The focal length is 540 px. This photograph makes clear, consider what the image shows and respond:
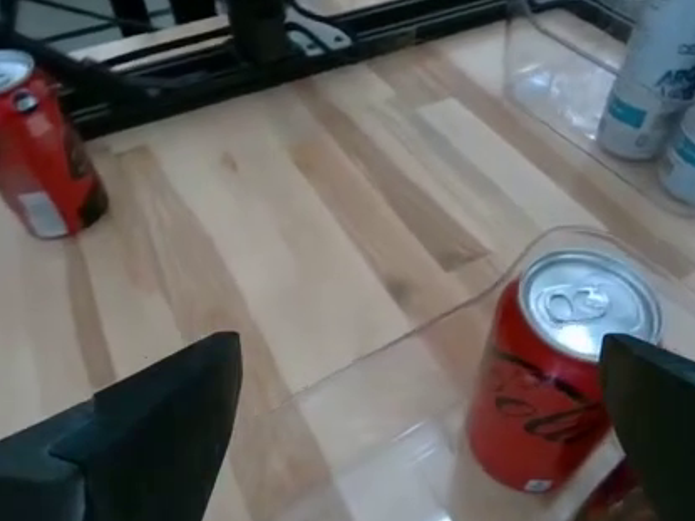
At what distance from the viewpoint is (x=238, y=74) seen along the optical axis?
545mm

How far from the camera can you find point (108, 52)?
610 millimetres

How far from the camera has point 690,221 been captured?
405mm

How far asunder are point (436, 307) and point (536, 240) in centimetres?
10.1

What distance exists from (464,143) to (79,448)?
1.510 feet

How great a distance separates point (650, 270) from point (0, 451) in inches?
15.89

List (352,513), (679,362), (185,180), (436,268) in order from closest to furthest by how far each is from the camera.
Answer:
(679,362) < (352,513) < (436,268) < (185,180)

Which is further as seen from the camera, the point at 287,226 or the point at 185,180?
the point at 185,180

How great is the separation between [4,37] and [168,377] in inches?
18.13

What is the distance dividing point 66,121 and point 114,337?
0.152m

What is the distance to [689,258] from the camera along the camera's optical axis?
381 millimetres

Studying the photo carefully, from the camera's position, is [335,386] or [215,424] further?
[335,386]

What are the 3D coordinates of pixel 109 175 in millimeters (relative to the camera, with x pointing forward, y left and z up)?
(479, 205, 74)

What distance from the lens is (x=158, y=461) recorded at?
0.246 ft

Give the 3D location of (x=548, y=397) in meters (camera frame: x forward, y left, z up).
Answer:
(0.203, -0.077, -0.052)

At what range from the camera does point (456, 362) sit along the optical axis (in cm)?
33.5

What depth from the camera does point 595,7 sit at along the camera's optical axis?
2.042 feet

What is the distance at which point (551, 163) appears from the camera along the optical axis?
460mm

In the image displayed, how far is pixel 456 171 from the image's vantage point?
457mm

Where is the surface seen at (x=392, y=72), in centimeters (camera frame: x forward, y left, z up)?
(57.0, -4.8, 19.6)

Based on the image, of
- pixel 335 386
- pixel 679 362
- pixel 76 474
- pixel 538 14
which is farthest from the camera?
pixel 538 14

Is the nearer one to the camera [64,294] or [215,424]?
[215,424]

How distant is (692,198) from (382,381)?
281 millimetres
